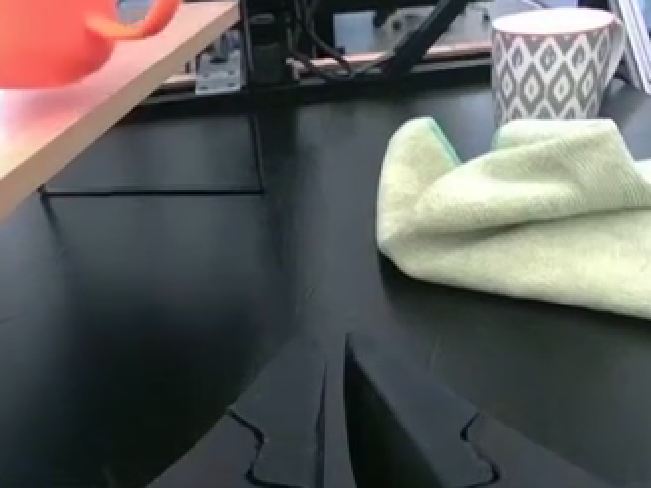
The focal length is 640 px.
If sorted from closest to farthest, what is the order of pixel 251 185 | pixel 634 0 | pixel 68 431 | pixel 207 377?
1. pixel 68 431
2. pixel 207 377
3. pixel 251 185
4. pixel 634 0

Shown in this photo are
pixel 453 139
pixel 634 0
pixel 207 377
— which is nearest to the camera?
pixel 207 377

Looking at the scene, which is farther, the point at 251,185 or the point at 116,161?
the point at 116,161

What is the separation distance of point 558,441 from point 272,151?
38.0cm

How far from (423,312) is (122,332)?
174 mm

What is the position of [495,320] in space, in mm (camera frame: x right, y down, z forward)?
(91, 42, 357)

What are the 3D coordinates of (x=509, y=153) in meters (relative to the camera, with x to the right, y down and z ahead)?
(0.107, -0.053, 0.389)

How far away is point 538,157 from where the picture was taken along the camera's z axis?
0.372 metres

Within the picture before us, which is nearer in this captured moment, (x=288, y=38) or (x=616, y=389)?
(x=616, y=389)

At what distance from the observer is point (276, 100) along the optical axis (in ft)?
2.338

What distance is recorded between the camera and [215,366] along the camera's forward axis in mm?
336

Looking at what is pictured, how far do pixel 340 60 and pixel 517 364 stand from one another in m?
0.491

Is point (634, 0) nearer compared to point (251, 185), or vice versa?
point (251, 185)

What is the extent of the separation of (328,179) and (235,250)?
124mm

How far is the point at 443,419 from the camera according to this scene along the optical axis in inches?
2.91

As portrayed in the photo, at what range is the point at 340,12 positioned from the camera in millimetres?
1061

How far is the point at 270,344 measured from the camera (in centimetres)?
34.9

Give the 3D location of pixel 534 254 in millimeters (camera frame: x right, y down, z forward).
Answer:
(116, 6, 369)

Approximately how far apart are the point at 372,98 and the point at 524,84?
0.242 metres

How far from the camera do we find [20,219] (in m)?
0.505

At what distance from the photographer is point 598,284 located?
353mm

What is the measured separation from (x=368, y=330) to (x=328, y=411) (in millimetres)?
64

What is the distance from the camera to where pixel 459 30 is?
34.53 inches
